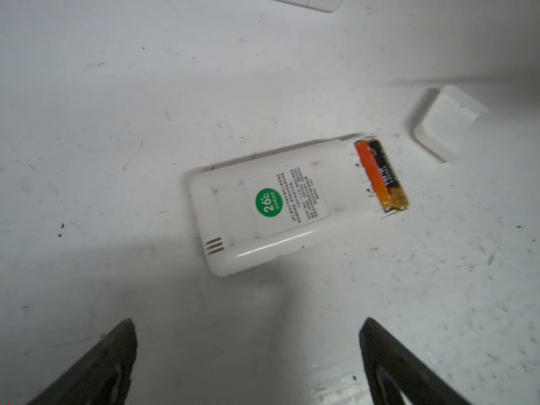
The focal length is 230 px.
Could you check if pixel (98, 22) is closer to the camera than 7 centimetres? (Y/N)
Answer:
N
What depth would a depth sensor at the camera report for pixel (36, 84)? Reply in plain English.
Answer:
Looking through the camera, pixel (36, 84) is about 13.1 centimetres away.
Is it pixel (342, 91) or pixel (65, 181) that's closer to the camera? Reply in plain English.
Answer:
Of pixel (65, 181) and pixel (342, 91), the one nearer the lens is pixel (65, 181).
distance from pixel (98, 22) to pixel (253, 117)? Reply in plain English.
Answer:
As the crow flies, pixel (98, 22) to pixel (253, 117) is 13.0 centimetres.
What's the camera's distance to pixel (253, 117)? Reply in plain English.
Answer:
The distance from the camera to pixel (253, 117) comes out to 15.5 centimetres.
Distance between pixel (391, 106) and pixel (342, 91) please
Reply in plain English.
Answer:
In the real scene, pixel (391, 106) and pixel (342, 91) are separated by 3.8 centimetres, point to point.
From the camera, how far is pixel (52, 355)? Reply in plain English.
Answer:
Pixel (52, 355) sits 10.1 centimetres from the camera.
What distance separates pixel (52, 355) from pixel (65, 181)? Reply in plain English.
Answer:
Pixel (52, 355) and pixel (65, 181) sit about 8.1 centimetres from each other.
